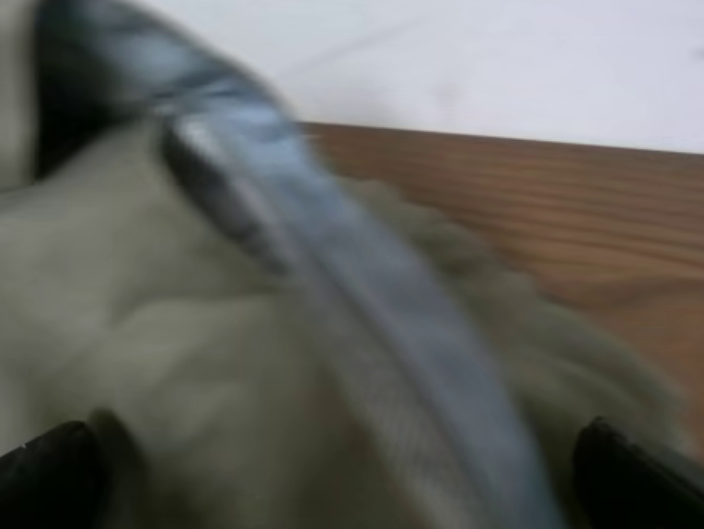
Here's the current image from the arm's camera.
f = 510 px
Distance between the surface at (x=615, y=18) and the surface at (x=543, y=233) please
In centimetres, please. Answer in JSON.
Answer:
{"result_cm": 7.9}
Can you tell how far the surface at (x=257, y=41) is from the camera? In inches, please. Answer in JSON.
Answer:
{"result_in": 8.3}
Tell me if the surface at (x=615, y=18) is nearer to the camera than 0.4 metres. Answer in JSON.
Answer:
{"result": true}
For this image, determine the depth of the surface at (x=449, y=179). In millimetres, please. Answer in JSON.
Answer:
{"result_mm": 219}
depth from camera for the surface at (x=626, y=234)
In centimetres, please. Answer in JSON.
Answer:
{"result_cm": 20.0}
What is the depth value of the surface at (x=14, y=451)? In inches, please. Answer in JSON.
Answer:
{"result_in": 2.9}
